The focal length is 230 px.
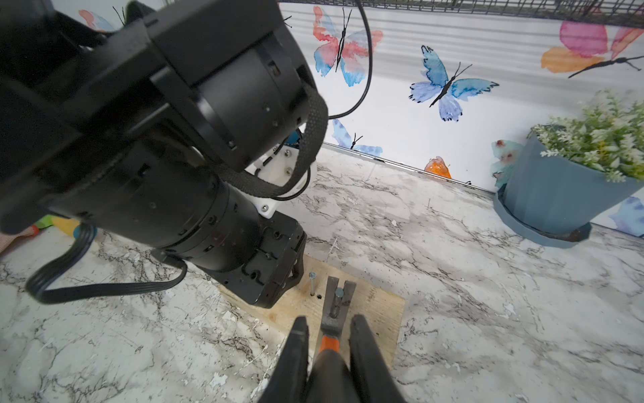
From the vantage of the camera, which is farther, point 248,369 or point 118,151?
point 248,369

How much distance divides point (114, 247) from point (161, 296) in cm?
12.9

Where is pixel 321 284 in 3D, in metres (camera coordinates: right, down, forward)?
(-0.003, 0.090, 0.258)

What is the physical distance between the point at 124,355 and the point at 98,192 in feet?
0.87

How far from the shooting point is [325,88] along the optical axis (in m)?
0.52

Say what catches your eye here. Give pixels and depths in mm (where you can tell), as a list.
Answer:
- wooden block (376, 306): 242 mm
- nail (338, 295)

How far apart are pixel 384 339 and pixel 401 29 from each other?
0.45m

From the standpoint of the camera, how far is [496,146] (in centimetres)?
42.8

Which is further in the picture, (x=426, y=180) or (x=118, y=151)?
(x=426, y=180)

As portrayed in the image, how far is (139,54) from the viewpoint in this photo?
0.257 ft

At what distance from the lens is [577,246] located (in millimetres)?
356

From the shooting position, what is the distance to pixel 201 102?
91 mm

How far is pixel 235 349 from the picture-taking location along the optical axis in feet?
0.83

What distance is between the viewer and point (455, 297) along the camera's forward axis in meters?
0.30

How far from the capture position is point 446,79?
408mm

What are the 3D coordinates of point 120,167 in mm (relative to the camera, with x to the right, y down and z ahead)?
(-79, -12, 87)

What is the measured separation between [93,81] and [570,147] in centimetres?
46.4

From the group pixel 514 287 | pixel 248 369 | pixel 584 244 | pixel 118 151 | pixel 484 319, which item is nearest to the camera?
pixel 118 151
